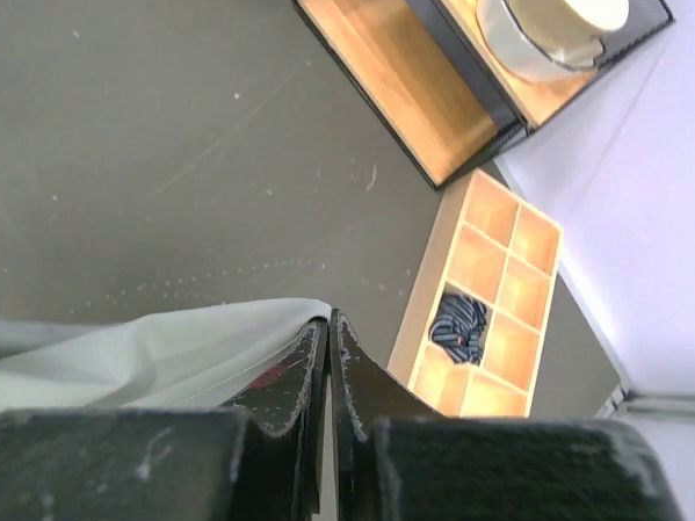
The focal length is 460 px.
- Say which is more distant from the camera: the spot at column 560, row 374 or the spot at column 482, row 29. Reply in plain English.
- The farther one is the spot at column 560, row 374.
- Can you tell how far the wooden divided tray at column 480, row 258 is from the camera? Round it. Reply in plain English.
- Roughly 57 centimetres.
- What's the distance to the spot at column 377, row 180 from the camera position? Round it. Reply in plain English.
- Roughly 55 centimetres from the viewpoint.
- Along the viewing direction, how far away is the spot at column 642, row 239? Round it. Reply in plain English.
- I'd say 59 centimetres.
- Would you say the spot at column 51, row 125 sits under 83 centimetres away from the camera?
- Yes
